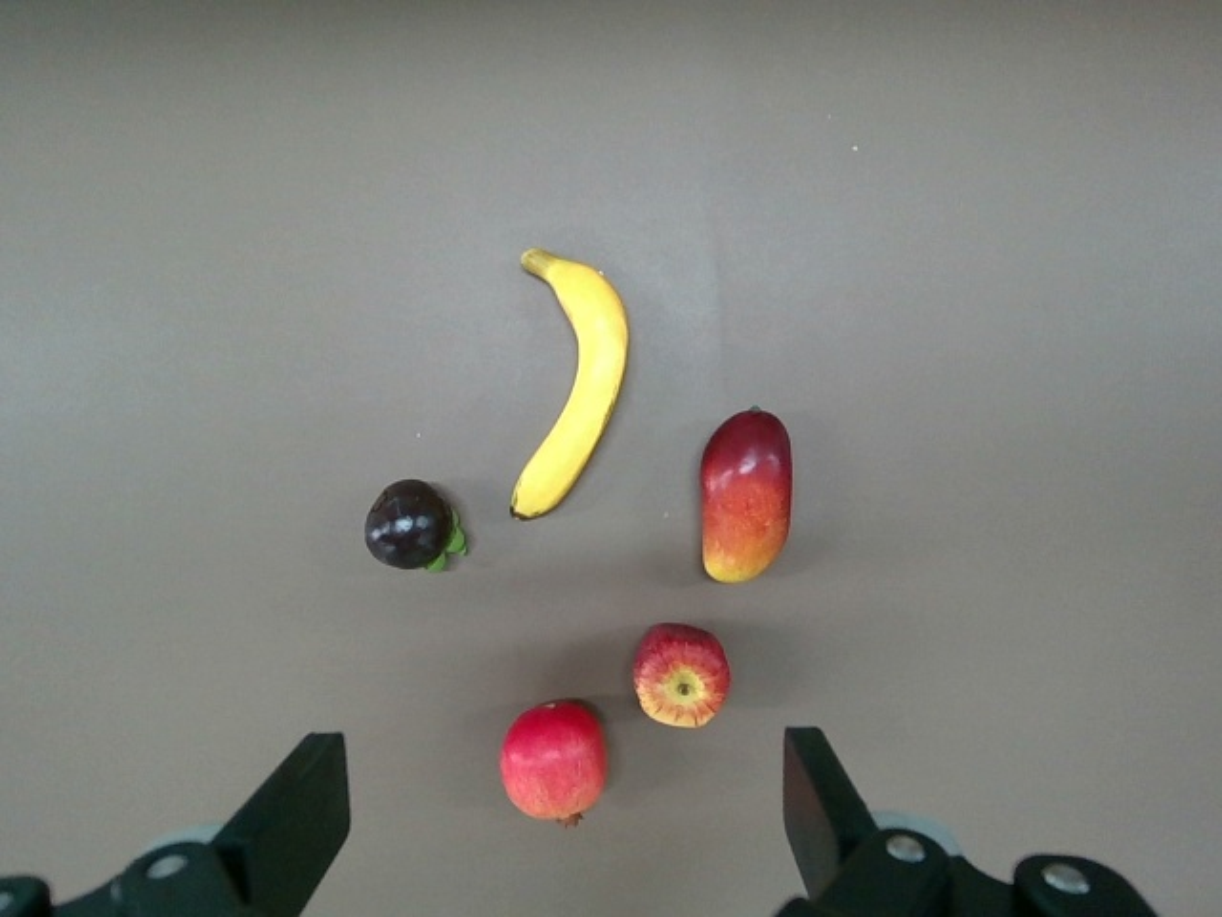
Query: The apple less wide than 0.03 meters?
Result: nope
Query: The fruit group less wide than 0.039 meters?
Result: nope
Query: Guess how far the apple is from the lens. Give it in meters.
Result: 0.499 meters
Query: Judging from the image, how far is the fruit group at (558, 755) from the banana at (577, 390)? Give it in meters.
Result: 0.250 meters
